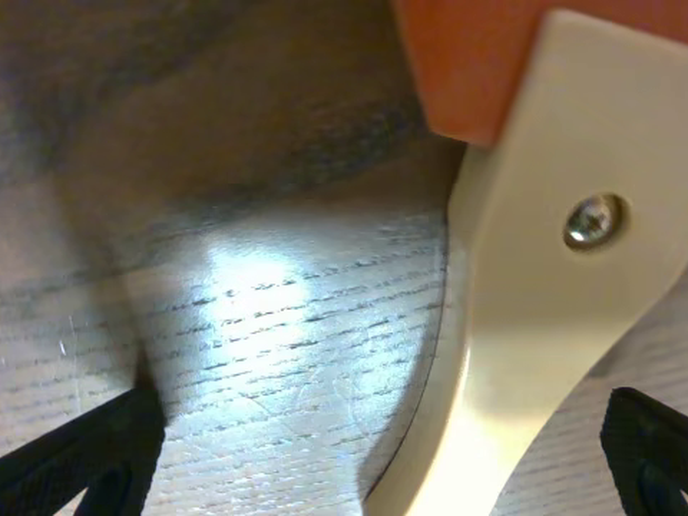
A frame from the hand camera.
### Camera distance of pixel column 29, row 462, in centimeters?
~6.7 centimeters

### Pixel column 275, row 55 and pixel column 106, row 304: which is further from the camera?
Pixel column 106, row 304

### depth from camera for pixel column 628, row 268
Answer in centimeters.
~6.5 centimeters

### Which has the larger depth value, pixel column 361, row 91 or pixel column 644, row 351?
Pixel column 644, row 351

### How far away from the viewer does pixel column 162, row 248 sit, in centimeters?
~8.2 centimeters

